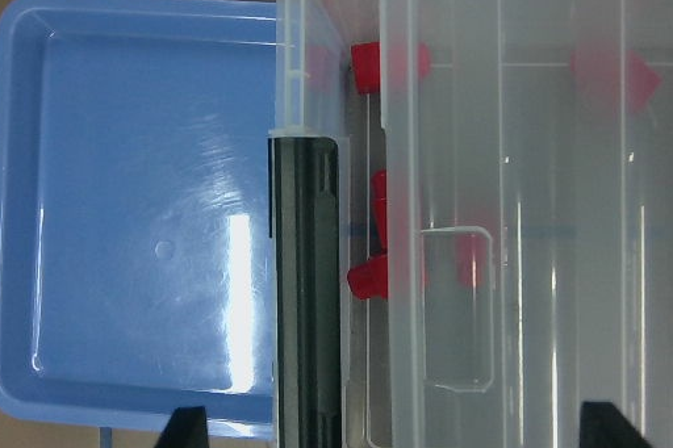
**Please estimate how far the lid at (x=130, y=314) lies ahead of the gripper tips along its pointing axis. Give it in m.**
Estimated 0.327 metres.

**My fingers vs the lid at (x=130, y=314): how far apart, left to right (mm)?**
187 millimetres to the left to line up with the lid at (x=130, y=314).

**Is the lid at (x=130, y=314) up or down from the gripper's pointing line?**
To aim directly at the lid at (x=130, y=314), the end effector must shift, in its own frame, down.

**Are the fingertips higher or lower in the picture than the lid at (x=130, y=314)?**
The fingertips are lower in the picture.

